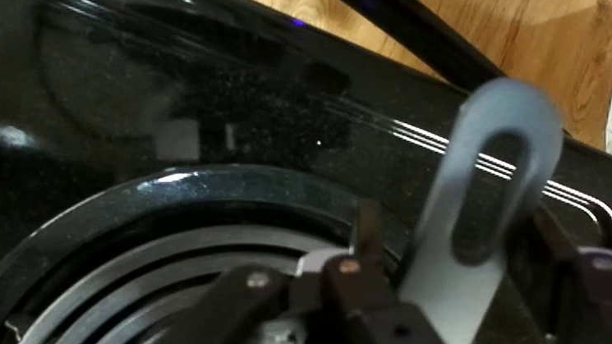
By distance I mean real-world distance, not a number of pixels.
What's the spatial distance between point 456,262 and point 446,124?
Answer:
Close to 10.5 centimeters.
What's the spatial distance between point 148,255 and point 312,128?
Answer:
Close to 8.3 centimeters.
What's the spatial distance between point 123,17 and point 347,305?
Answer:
Close to 16.0 centimeters.
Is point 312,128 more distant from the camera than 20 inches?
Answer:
no
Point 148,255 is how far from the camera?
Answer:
Point 148,255 sits about 24.1 centimeters away.
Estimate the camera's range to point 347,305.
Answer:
The camera is 10.9 centimeters from point 347,305.
